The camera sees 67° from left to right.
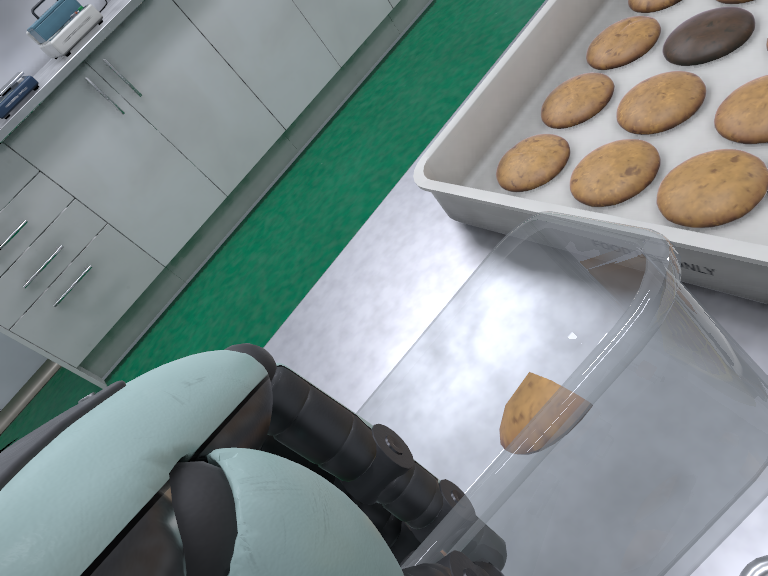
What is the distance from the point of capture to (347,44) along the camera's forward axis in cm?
264.5

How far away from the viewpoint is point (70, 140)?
2.103m

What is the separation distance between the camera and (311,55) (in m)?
2.557

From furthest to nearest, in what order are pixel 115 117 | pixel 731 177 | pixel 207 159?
pixel 207 159 → pixel 115 117 → pixel 731 177

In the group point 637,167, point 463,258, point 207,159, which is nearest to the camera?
point 637,167

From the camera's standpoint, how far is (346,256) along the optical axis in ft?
1.917

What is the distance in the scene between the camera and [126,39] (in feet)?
6.958

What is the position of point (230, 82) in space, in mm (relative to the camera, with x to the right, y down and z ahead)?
(-633, -848, 2383)

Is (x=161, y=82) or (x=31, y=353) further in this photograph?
(x=31, y=353)

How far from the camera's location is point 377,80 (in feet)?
8.947

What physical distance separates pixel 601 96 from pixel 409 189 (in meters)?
0.198

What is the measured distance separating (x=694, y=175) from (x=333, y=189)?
202.7 cm

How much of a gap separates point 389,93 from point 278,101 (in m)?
0.491

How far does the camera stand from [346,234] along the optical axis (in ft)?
6.847

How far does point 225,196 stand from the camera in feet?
8.206

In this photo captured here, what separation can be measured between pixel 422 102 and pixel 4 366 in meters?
2.260

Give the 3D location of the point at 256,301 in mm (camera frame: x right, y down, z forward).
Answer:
(-477, 50, 2160)

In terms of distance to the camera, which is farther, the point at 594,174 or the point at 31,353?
the point at 31,353

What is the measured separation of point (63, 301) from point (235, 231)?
750 mm

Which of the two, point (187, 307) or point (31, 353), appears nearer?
point (187, 307)

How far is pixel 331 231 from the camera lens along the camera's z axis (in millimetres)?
2157

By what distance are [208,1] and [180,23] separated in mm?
145

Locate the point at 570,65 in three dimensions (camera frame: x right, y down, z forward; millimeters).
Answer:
(180, -214, 557)
